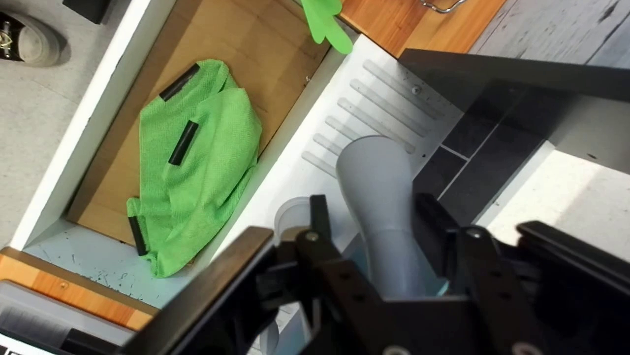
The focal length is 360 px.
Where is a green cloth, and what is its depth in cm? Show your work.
Position in the image: (201, 162)
Endpoints: (179, 270), (210, 59)
Span in pixels = sqrt((210 - 179)**2 + (270 - 59)**2) = 213 px
Real span ~ 22.8 cm
Depth = focal length * real span / span in pixels = 360 * 22.8 / 213 = 38.5 cm
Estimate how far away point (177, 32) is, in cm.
34.9
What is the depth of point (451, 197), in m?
0.278
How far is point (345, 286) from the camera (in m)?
0.089
